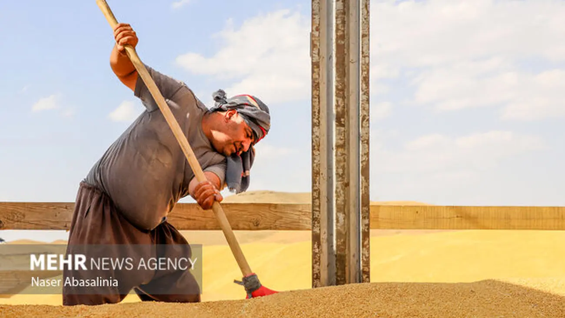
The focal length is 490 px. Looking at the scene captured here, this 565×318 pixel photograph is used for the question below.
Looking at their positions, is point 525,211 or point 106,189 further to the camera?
point 525,211

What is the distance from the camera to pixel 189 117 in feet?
7.23

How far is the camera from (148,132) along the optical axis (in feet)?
6.96

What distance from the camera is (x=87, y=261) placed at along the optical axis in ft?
6.88

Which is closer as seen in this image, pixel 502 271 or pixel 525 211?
pixel 525 211

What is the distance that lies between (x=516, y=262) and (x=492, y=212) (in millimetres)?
1188

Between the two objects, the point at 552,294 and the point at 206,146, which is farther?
the point at 206,146

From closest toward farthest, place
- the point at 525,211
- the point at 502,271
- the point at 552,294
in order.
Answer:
the point at 552,294
the point at 525,211
the point at 502,271

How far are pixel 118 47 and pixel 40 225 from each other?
1463 millimetres

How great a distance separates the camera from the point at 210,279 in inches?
160

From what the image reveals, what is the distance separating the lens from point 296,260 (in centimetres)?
409

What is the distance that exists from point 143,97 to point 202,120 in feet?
0.92

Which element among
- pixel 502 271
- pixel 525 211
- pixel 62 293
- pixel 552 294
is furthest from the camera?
pixel 502 271

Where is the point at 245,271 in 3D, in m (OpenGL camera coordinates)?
(-0.15, -0.45, -1.96)

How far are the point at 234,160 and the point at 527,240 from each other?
2896mm

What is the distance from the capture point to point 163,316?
1489mm

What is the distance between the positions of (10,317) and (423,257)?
3.10m

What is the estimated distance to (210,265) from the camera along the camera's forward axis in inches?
168

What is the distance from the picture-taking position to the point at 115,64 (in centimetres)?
207

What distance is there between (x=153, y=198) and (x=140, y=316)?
0.71m

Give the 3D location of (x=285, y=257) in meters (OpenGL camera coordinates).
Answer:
(0.02, -0.83, -4.12)

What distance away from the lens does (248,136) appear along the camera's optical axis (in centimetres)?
222

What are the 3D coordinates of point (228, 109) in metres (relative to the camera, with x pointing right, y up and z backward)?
(-0.25, 0.23, -2.26)
